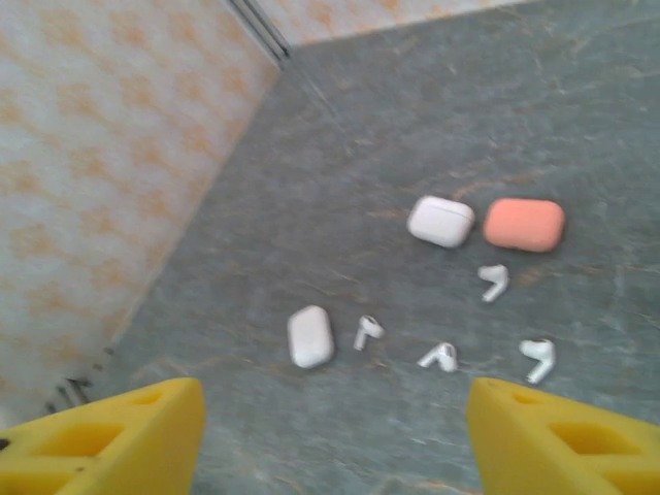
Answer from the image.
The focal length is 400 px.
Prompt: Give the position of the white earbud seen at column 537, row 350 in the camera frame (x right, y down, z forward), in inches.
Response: 5.8, 3.0, 11.5

